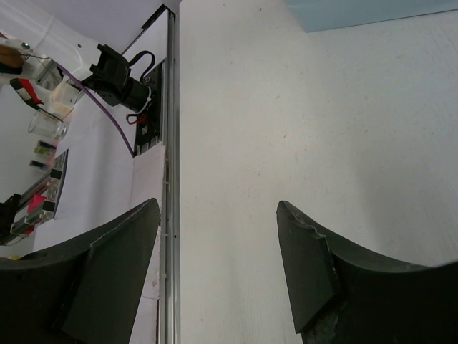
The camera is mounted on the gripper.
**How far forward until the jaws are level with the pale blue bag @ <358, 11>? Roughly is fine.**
11 in

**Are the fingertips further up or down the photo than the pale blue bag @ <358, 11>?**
down

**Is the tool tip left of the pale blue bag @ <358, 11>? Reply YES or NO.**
YES

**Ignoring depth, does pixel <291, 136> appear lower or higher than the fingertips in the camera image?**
higher

